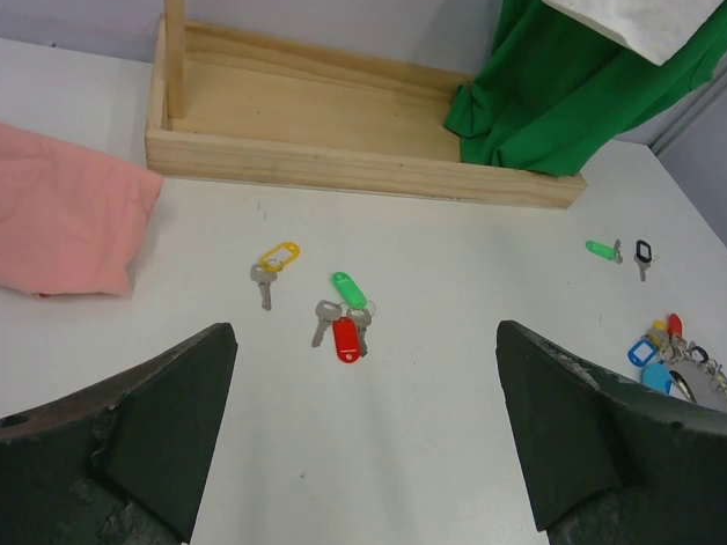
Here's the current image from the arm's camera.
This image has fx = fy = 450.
Q: For this image, is the camera closer to the green-tagged key at (351, 288) or not, when compared with the point at (142, 521)? Return a boolean.
A: false
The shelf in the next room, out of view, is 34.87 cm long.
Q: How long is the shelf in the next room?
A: 34.87 cm
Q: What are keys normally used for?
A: opening and closing locks
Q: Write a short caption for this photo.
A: A gripper hovers over tagged keys scattered on a white table, near cloths and a wooden frame.
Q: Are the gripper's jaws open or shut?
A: open
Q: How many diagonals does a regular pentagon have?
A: five
Q: For my depth test, please say which of the point at (571, 56) and the point at (405, 461) is the farther object.
A: Probably the point at (571, 56).
